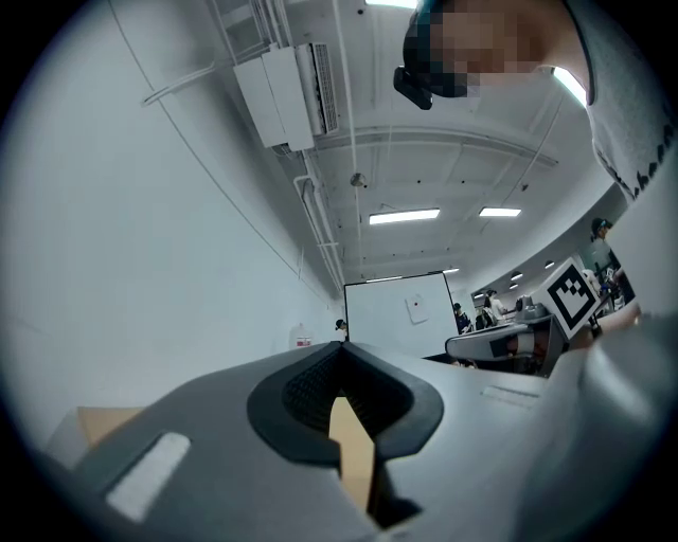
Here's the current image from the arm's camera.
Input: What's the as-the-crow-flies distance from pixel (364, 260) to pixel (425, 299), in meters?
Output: Just about 3.196 meters.
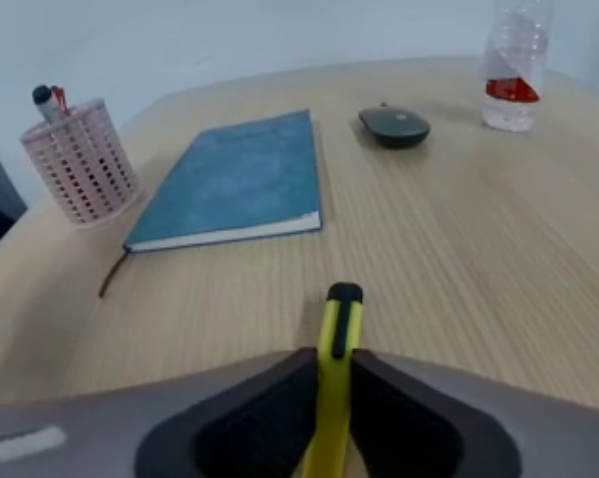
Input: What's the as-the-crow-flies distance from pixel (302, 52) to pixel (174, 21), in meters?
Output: Just about 0.339 meters.
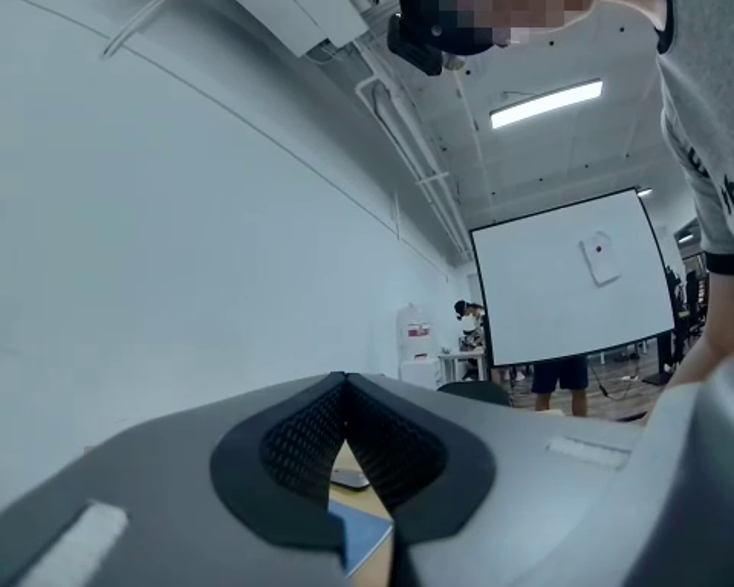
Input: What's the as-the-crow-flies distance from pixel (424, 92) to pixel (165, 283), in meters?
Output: Just about 2.759 meters.
